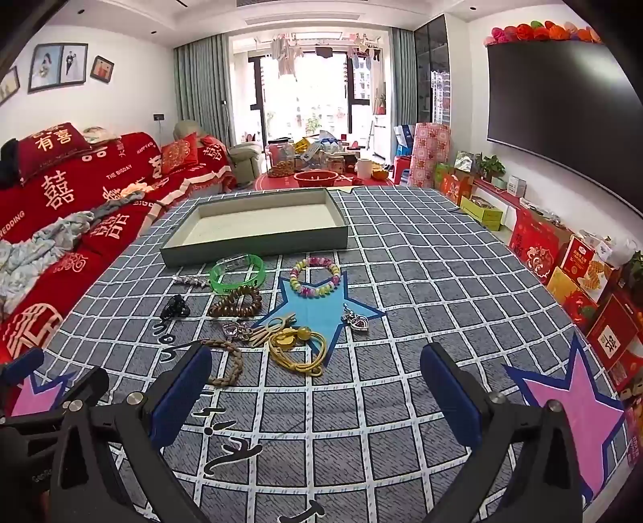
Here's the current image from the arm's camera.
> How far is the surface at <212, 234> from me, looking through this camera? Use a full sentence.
The camera sees the surface at <212, 234> at a depth of 419 mm.
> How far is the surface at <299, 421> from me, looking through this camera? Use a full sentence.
The camera sees the surface at <299, 421> at a depth of 161 mm.
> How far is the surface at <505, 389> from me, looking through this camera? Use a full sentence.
The camera sees the surface at <505, 389> at a depth of 155 mm.
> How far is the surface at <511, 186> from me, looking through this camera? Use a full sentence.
The camera sees the surface at <511, 186> at a depth of 1534 mm.
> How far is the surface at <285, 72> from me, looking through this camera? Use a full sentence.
The camera sees the surface at <285, 72> at a depth of 3301 mm.
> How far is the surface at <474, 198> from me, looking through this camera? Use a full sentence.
The camera sees the surface at <474, 198> at a depth of 1783 mm.
